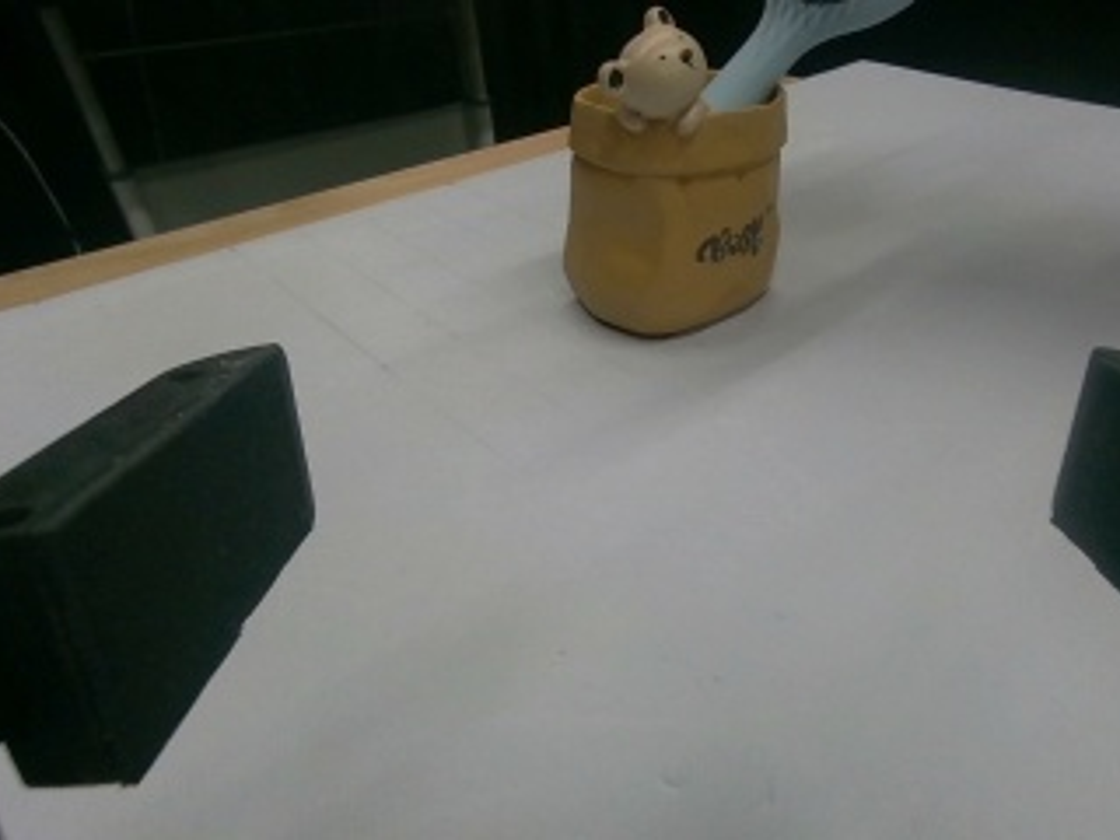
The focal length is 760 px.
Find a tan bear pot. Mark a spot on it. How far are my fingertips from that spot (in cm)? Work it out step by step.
Where the fingertips would meet: at (679, 388), depth ≈ 10.8 cm
Tan bear pot: at (673, 222), depth ≈ 25.4 cm
Forward = object depth - fingertip depth = 25.4 - 10.8 = 14.6 cm
Right of the fingertips ≈ 0.5 cm
Down from the fingertips ≈ -6.2 cm
Straight-line distance = √(forward² + right² + down²) = √(14.6² + 0.5² + (-6.2)²) = 15.9 cm
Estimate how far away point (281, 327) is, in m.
0.293
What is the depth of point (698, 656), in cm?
16.8
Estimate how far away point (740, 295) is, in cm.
28.5
